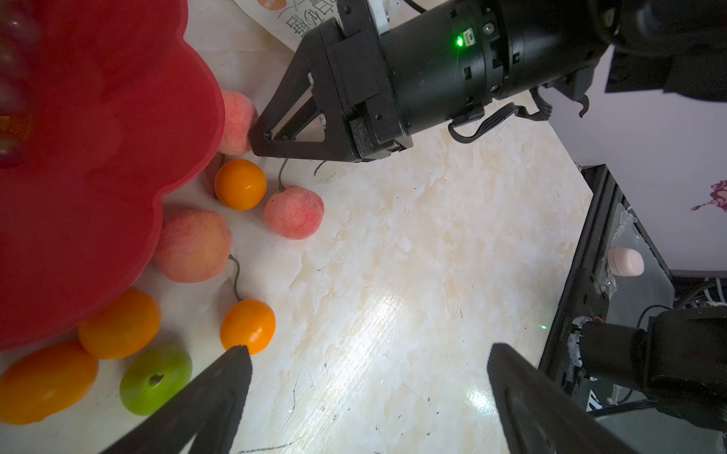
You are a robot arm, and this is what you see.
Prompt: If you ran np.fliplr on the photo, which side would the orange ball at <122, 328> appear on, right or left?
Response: Right.

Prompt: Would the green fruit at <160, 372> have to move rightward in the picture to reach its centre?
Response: Yes.

